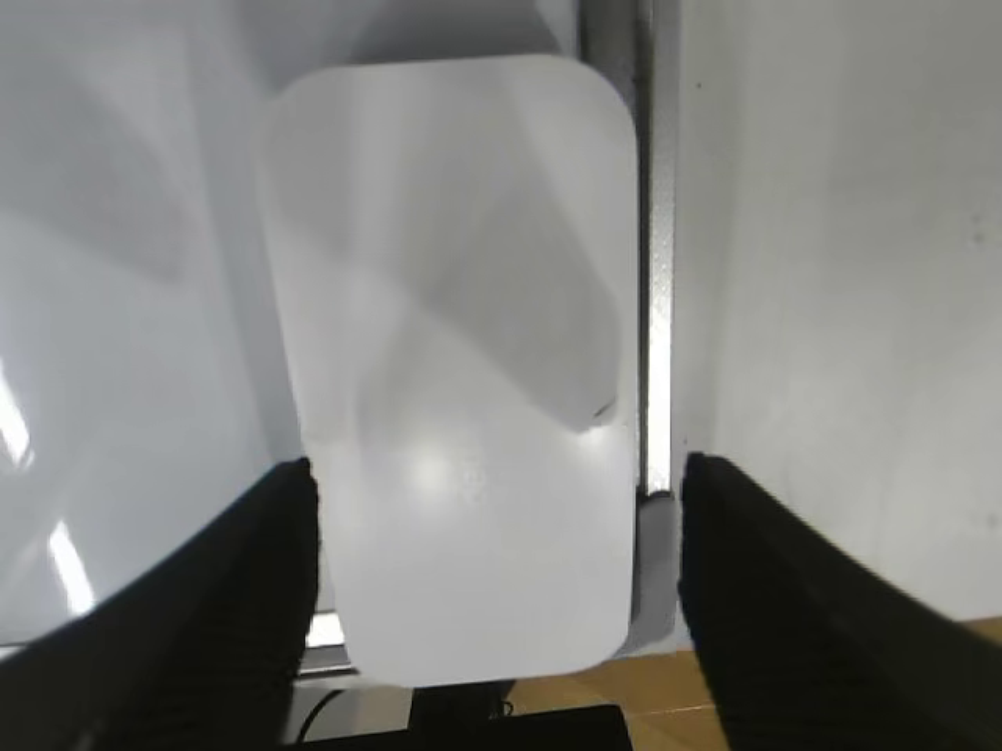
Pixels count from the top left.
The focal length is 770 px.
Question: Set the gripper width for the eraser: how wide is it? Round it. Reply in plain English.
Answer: Width-wise, the eraser comes in at 6 cm.

